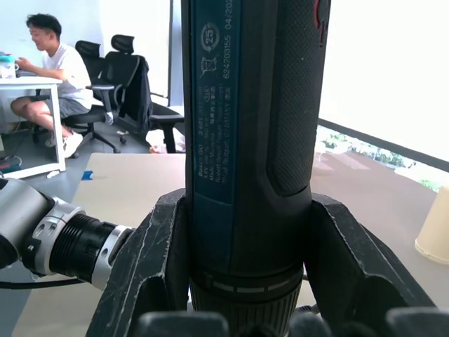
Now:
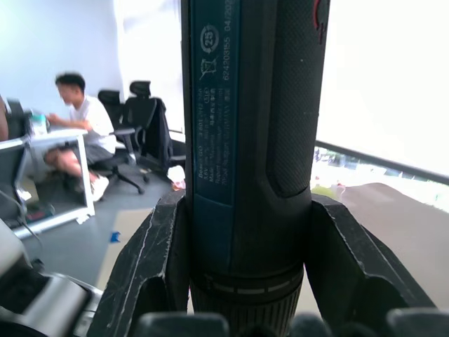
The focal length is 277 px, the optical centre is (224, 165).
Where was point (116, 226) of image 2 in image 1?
[89, 167]
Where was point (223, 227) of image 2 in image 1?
on the gripper
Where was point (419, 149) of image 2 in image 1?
[397, 125]
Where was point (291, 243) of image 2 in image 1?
on the gripper
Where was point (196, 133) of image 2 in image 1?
on the gripper
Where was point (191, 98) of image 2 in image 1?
on the gripper
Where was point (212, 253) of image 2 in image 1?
on the gripper
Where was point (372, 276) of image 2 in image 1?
on the gripper
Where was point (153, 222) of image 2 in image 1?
on the gripper
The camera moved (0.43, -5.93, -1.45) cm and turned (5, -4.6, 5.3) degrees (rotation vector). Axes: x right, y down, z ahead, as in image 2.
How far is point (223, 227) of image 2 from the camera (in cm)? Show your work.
Same point in image 1: it moves with the camera, so can't triangulate
Estimated depth ~ 7.2 cm
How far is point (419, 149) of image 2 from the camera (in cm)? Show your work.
Same point in image 1: (397, 125)
Lens distortion: small
With the camera's turn undone = (397, 125) rotated by (-5, 4.6, -5.3) degrees = (424, 130)
Parallax in y = 130 - 149 = -19 px
Pixels from centre = 130 - 165 = -35 px
Depth = (focal length * move down - pixels from centre * move ahead) / parallax = (277 * (-5.93) - (-35) * (-1.45)) / (-19) = (-1642.61 - 50.75) / (-19) = -1693.36 / (-19) = 89.1 cm
